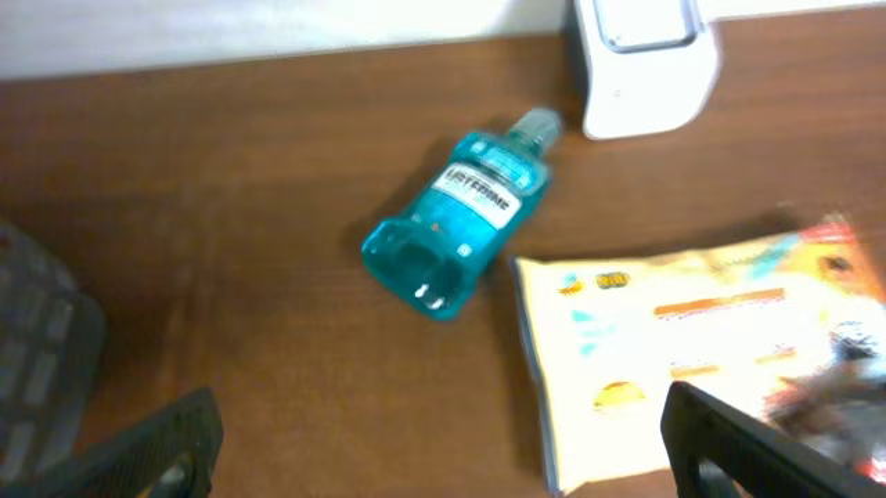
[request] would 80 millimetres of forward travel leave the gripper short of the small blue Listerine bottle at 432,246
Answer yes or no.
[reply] Yes
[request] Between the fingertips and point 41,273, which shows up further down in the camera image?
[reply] The fingertips
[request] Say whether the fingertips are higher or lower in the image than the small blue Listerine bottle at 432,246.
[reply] Lower
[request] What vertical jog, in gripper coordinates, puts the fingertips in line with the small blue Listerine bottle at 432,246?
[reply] Down: 57 millimetres
